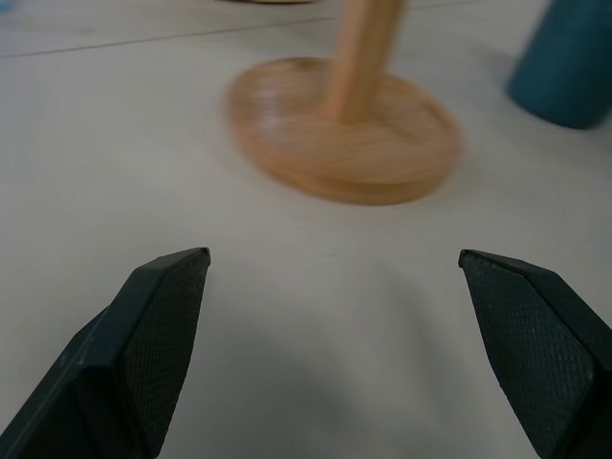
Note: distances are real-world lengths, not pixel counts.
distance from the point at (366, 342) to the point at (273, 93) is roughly 14.5 centimeters
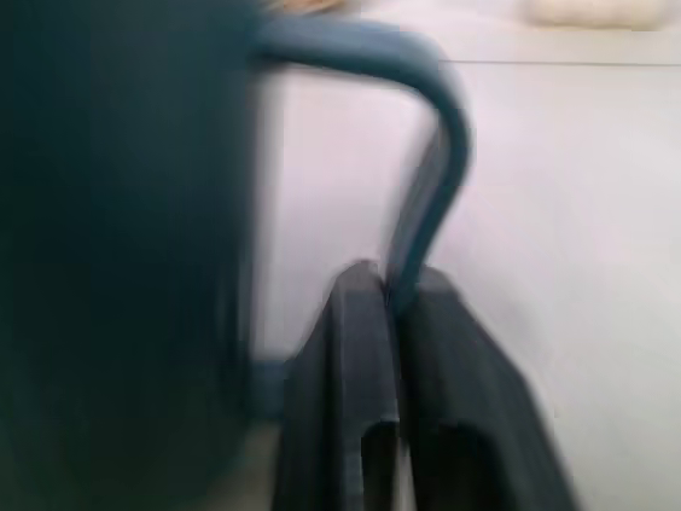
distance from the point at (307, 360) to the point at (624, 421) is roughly 8.3 centimeters
